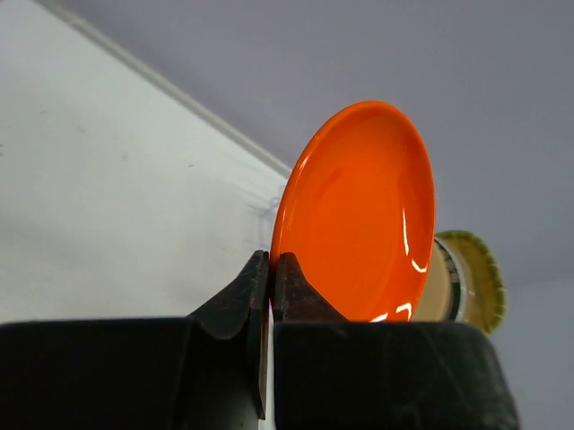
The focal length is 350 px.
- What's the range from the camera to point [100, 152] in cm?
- 41.2 cm
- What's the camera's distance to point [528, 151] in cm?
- 57.7 cm
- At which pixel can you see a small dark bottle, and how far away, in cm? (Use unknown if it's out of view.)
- unknown
